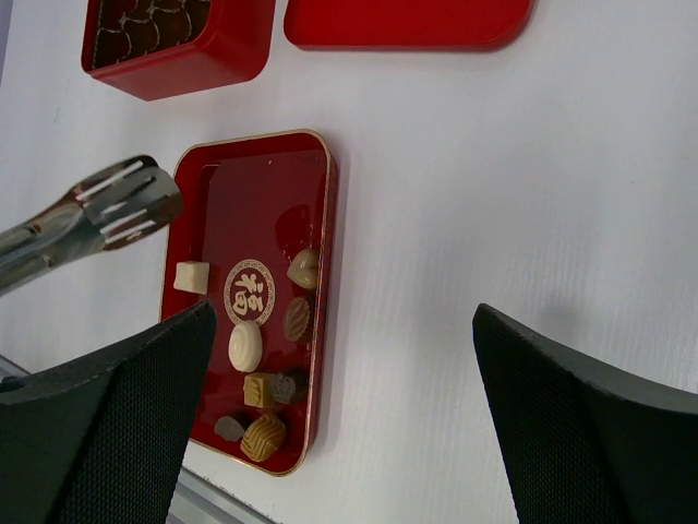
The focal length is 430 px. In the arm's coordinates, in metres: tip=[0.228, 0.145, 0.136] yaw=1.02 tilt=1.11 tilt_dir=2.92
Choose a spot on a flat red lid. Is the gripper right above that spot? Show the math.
Flat red lid: pixel (409, 22)
Going straight down, the gripper lands at: (457, 316)
Gap right in the picture ≈ -0.022 m
Gap up in the picture ≈ 0.191 m
Picture right, in the arm's axes = (cos(yaw), sin(yaw)) = (cos(1.02), sin(1.02)) = (0.523, 0.852)
Picture up, in the arm's axes = (-sin(yaw), cos(yaw)) = (-0.852, 0.523)
Move = gap right × picture right + gap up × picture up = -0.022 × (0.523, 0.852) + 0.191 × (-0.852, 0.523) = (-0.174, 0.081) m
Goal = tip + move = (0.228, 0.145) + (-0.174, 0.081) = (0.054, 0.226) m
Length of the move = √((-0.174)² + 0.081²) = 0.192 m
Lined up (within 0.02 m)? 0.192 ≥ 0.02, so no
